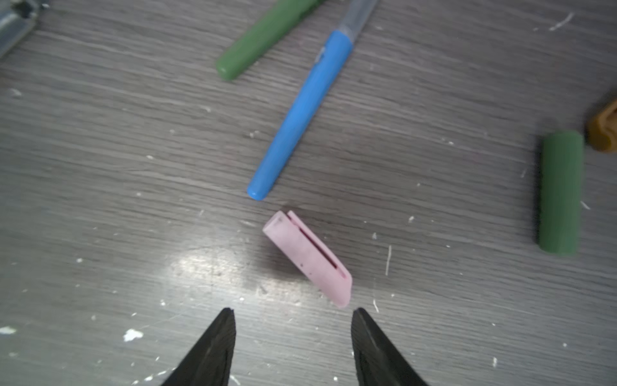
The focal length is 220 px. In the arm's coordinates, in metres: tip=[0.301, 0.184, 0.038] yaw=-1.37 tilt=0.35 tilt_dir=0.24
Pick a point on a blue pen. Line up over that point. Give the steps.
Blue pen: at (301, 110)
Going straight down, the gripper lands at: (299, 284)
Error right in the image ≈ 0.000 m
Error up in the image ≈ 0.087 m
Image right, in the arm's axes = (cos(yaw), sin(yaw)) = (cos(-1.37), sin(-1.37)) = (0.199, -0.980)
Image up, in the arm's axes = (-sin(yaw), cos(yaw)) = (0.980, 0.199)
Move = error right × image right + error up × image up = 0.000 × (0.199, -0.980) + 0.087 × (0.980, 0.199) = (0.085, 0.017) m
Goal = tip + move = (0.301, 0.184) + (0.085, 0.017) = (0.386, 0.201) m
Length of the move = √(0.085² + 0.017²) = 0.087 m
Lined up before the move (within 0.02 m)? 0.087 ≥ 0.02, so no
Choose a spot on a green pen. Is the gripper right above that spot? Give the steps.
Green pen: at (264, 37)
Going straight down, the gripper lands at: (299, 284)
Error right in the image ≈ -0.018 m
Error up in the image ≈ 0.118 m
Image right, in the arm's axes = (cos(yaw), sin(yaw)) = (cos(-1.37), sin(-1.37)) = (0.199, -0.980)
Image up, in the arm's axes = (-sin(yaw), cos(yaw)) = (0.980, 0.199)
Move = error right × image right + error up × image up = -0.018 × (0.199, -0.980) + 0.118 × (0.980, 0.199) = (0.112, 0.041) m
Goal = tip + move = (0.301, 0.184) + (0.112, 0.041) = (0.413, 0.225) m
Length of the move = √(0.112² + 0.041²) = 0.119 m
Lined up (within 0.02 m)? 0.119 ≥ 0.02, so no
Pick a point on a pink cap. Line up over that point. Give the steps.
Pink cap: at (308, 259)
Going straight down, the gripper lands at: (299, 284)
Error right in the image ≈ 0.005 m
Error up in the image ≈ 0.015 m
Image right, in the arm's axes = (cos(yaw), sin(yaw)) = (cos(-1.37), sin(-1.37)) = (0.199, -0.980)
Image up, in the arm's axes = (-sin(yaw), cos(yaw)) = (0.980, 0.199)
Move = error right × image right + error up × image up = 0.005 × (0.199, -0.980) + 0.015 × (0.980, 0.199) = (0.016, -0.002) m
Goal = tip + move = (0.301, 0.184) + (0.016, -0.002) = (0.317, 0.182) m
Length of the move = √(0.016² + (-0.002)²) = 0.016 m
Lined up before the move (within 0.02 m)? 0.016 < 0.02, so yes
